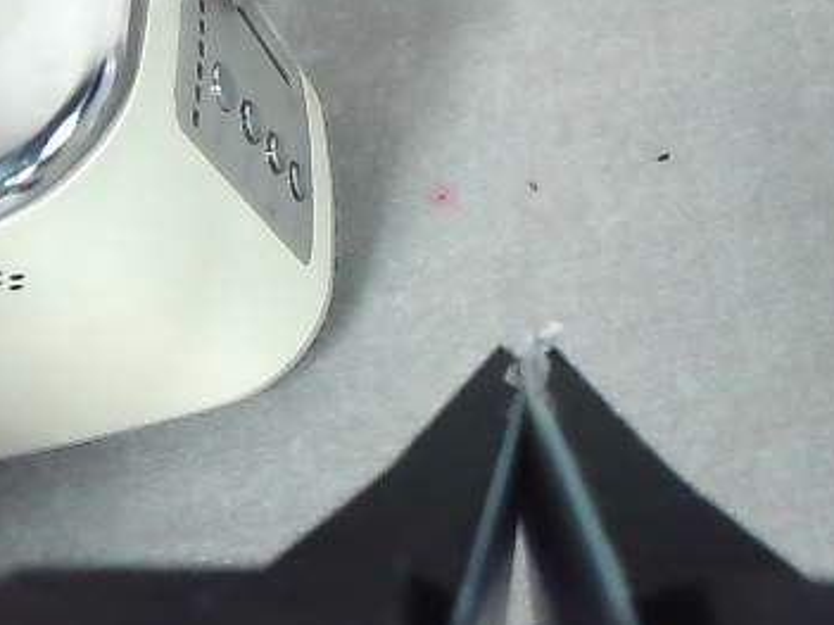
1. After mirroring the image top-to-bottom, is the toaster on the right or left side?
left
2. Which border of the frame, right or left, lies furthest from the toaster?
right
